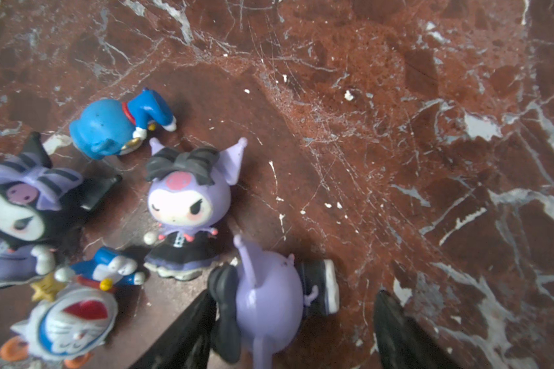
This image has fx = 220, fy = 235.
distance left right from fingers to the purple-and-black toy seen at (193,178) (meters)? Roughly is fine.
Left: 0.04 meters
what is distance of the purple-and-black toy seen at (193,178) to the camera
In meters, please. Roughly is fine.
0.10 meters
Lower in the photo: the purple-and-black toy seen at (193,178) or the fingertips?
The fingertips
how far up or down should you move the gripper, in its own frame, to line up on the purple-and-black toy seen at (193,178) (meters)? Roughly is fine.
Up: 0.04 meters
